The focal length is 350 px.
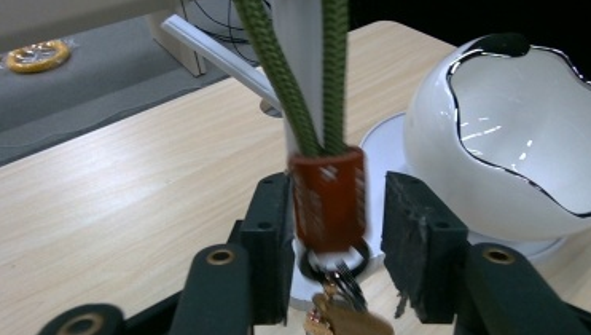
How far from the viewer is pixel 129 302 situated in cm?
22.5

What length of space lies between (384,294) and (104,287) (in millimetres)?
186

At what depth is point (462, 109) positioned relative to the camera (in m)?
0.25

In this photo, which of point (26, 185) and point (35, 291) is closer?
point (35, 291)

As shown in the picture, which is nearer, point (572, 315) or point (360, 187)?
point (572, 315)

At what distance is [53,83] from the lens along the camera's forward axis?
5.186 feet

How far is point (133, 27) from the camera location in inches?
76.74

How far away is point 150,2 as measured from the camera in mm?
1307

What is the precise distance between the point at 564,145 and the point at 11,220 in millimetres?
417

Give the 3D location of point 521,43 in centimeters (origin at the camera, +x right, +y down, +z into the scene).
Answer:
(13.3, -7.3, 19.8)

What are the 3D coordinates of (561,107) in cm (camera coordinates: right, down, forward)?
(18.8, -4.2, 23.5)

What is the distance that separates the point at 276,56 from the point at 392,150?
0.23m

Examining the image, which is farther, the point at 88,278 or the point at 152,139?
the point at 152,139

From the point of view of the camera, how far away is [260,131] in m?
0.34

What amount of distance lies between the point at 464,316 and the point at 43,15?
4.832ft

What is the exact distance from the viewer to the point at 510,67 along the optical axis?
23.1cm

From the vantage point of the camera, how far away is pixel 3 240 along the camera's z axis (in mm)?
263

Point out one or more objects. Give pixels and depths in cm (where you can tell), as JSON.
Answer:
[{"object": "red clasp", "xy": [328, 195], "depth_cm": 9.5}, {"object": "green lanyard", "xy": [277, 69], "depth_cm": 8.6}, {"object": "bowl", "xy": [531, 144], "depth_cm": 25.2}, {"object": "brown charm", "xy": [343, 326]}]
